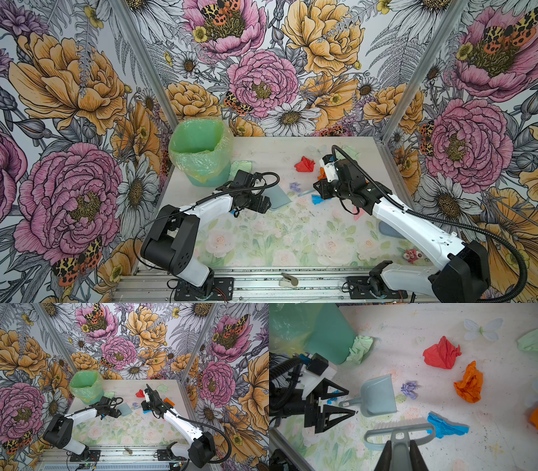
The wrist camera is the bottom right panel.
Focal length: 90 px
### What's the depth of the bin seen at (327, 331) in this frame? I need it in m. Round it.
Approximately 0.33 m

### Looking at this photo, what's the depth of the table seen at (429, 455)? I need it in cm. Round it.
Approximately 24 cm

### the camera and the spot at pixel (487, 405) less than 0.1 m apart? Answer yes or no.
No

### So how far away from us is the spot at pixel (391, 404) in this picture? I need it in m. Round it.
Approximately 0.31 m

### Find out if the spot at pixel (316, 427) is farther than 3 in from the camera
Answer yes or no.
Yes

